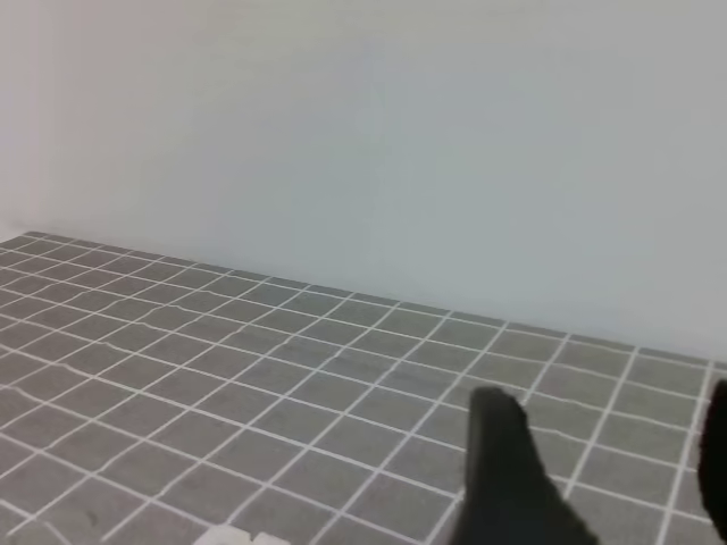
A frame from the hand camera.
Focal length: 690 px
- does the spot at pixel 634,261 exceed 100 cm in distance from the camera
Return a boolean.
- false
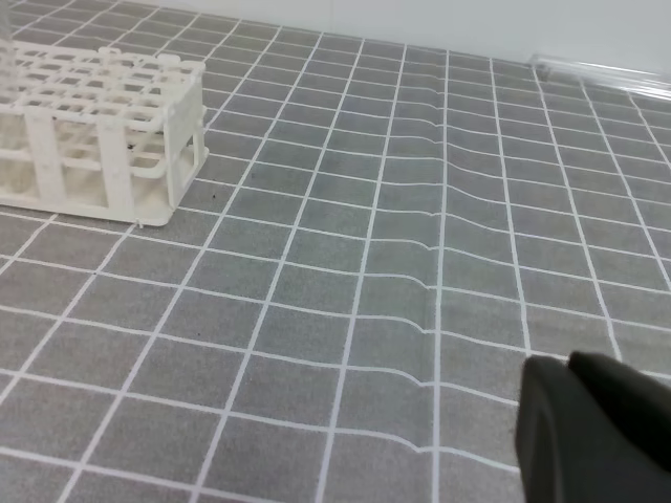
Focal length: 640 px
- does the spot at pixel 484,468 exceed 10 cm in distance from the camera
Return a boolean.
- true
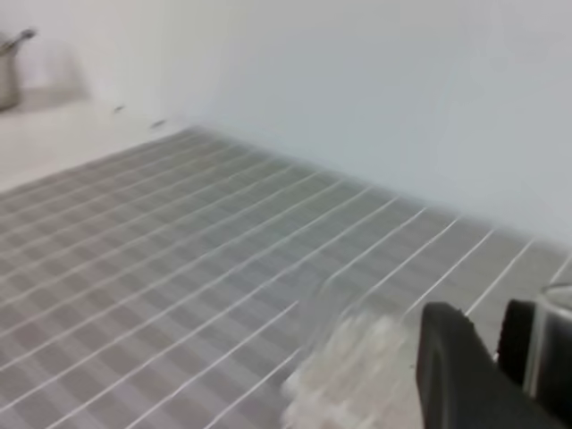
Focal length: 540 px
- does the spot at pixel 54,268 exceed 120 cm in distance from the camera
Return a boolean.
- false
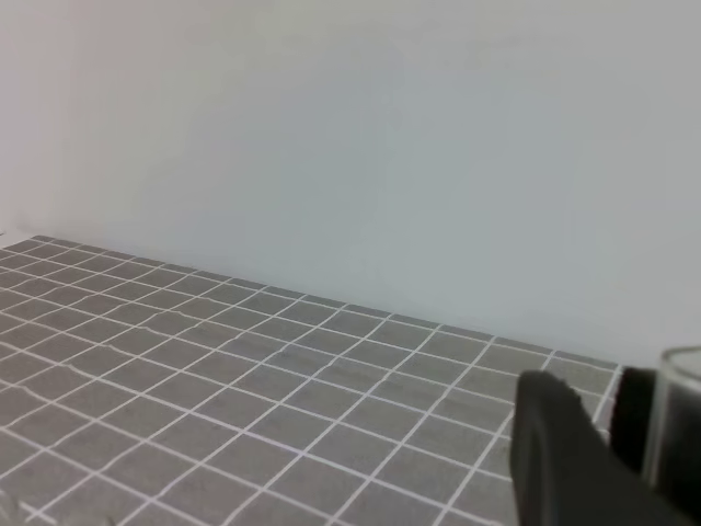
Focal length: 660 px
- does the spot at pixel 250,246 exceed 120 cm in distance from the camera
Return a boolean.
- false
